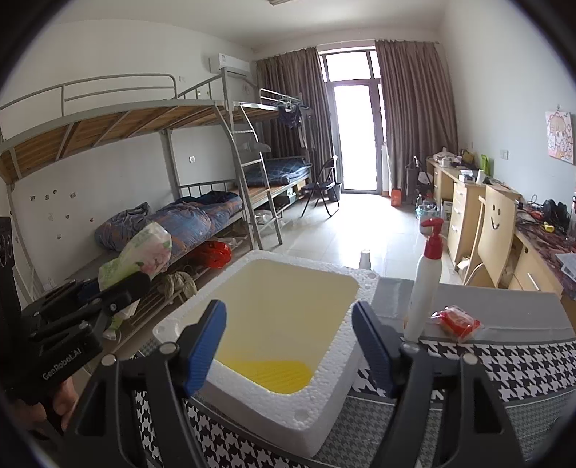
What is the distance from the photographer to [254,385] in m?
0.123

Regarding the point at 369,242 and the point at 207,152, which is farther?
the point at 207,152

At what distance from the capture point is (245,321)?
27.5 cm

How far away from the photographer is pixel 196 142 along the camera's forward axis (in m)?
2.593

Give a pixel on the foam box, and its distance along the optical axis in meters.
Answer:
(285, 325), 0.290 meters

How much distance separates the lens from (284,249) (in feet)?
7.330

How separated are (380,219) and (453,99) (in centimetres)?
238.1

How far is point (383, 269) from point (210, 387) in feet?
5.998

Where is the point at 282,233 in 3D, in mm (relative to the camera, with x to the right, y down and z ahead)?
(-59, -6, 2605)

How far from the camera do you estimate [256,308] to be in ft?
0.949

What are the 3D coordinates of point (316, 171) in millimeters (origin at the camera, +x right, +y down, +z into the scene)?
(474, -1058, 3686)

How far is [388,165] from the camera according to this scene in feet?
10.595

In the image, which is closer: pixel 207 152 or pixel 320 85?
pixel 207 152

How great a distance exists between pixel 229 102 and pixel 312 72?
7.373ft

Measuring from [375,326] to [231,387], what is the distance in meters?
0.104

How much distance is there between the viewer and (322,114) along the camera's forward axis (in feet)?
10.710

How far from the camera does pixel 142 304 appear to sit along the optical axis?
139.8 centimetres

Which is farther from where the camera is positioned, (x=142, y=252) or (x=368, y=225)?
(x=368, y=225)
